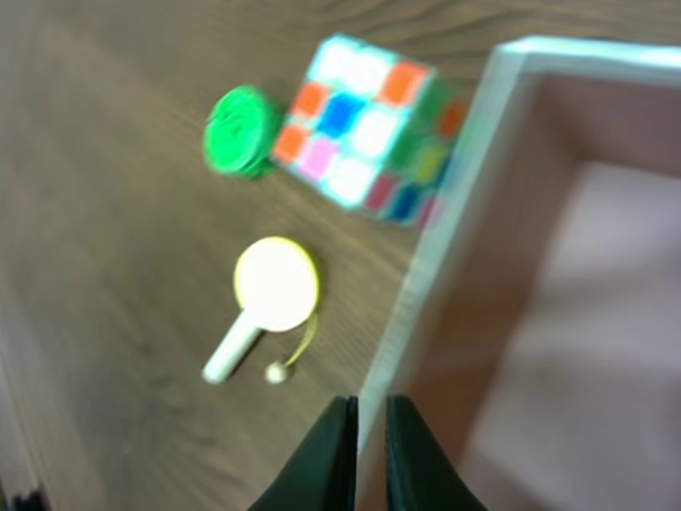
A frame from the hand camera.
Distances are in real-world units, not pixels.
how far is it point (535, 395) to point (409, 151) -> approx 10.6 cm
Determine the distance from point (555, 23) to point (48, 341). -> Somewhere around 49.0 cm.
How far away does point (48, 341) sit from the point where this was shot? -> Looks like 45.4 cm.
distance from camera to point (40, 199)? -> The camera is 51.3 cm from point (40, 199).
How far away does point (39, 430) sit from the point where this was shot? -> That's 44.4 cm.
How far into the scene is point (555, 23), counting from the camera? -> Around 19.0 cm.
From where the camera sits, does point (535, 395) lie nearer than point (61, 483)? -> Yep
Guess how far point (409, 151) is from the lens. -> Depth: 17.3 cm.
